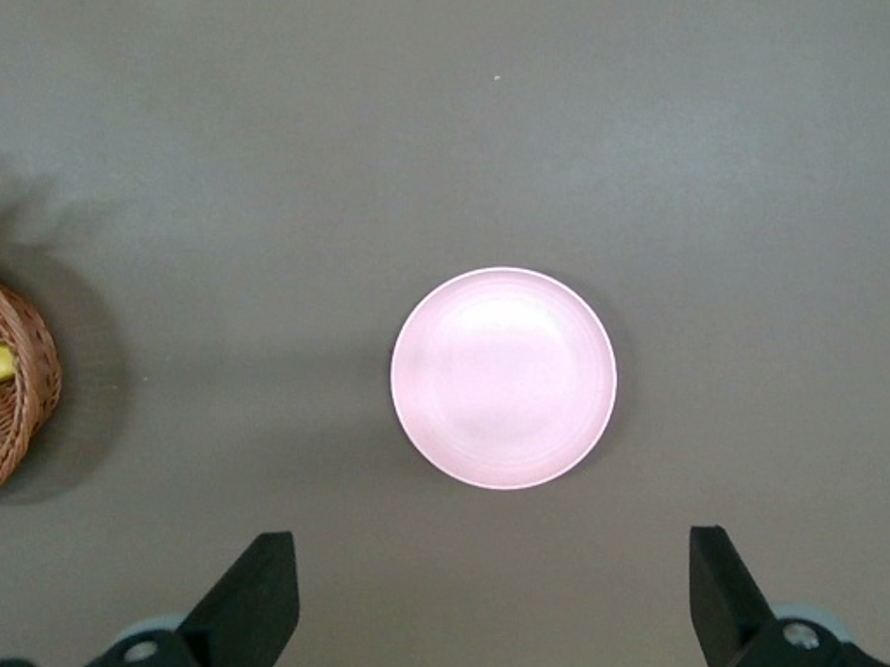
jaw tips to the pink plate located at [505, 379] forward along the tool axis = 0.431 m
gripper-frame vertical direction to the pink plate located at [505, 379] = down
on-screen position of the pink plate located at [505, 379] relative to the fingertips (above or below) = above
